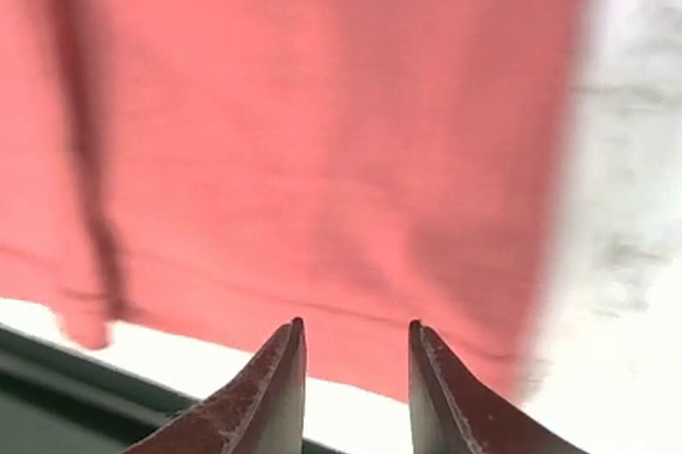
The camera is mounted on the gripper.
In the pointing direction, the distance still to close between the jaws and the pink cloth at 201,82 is 3.0 in.
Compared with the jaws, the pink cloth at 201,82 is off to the left.
